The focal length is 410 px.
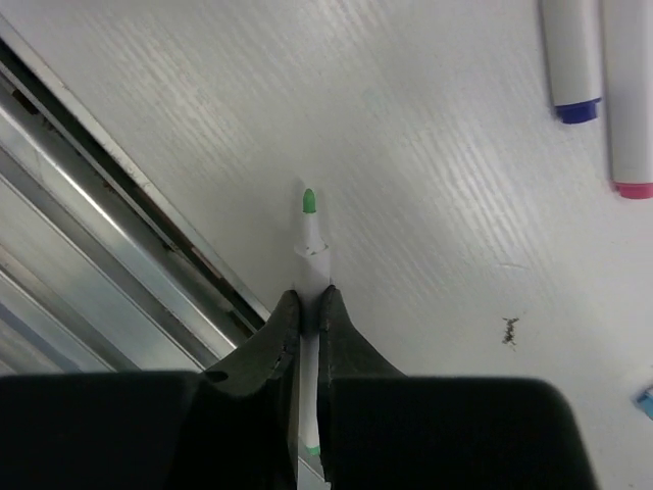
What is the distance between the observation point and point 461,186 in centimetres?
14.2

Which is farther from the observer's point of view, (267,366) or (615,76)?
(615,76)

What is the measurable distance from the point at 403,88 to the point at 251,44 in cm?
5.0

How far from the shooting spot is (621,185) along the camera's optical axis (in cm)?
13.9

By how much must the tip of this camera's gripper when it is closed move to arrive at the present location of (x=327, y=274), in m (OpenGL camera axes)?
(0.005, 0.010, 0.000)

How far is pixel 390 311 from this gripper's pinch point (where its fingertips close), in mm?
32

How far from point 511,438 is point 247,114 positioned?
12.3 cm

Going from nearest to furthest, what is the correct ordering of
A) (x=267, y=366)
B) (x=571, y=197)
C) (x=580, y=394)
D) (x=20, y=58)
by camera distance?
1. (x=267, y=366)
2. (x=20, y=58)
3. (x=571, y=197)
4. (x=580, y=394)

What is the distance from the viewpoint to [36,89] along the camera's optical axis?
127 millimetres

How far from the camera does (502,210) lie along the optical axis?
0.146 meters

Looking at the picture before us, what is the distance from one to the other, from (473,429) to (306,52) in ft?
0.400

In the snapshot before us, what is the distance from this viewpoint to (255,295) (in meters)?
0.154

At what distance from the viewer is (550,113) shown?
0.440 ft

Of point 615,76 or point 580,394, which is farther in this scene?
point 580,394

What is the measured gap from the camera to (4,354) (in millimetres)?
157

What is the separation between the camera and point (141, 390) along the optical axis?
33 mm

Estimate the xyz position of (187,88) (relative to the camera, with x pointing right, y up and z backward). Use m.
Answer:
(-0.045, 0.051, -0.128)

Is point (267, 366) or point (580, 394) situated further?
point (580, 394)

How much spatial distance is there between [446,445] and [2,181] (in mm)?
162

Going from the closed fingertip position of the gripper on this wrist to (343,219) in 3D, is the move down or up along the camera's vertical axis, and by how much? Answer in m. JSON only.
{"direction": "up", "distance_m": 0.029}

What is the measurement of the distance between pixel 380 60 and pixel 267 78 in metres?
0.036

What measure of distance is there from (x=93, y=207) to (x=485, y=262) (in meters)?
0.143

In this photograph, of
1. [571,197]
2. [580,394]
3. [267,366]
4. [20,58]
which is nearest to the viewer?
[267,366]

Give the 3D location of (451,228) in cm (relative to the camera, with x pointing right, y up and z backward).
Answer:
(4.5, 0.7, -14.7)

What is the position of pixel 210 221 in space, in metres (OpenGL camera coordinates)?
(-0.042, 0.010, -0.144)

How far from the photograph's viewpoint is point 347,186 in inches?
5.54

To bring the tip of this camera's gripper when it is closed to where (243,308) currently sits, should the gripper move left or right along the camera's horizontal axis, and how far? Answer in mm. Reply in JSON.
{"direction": "left", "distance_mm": 28}
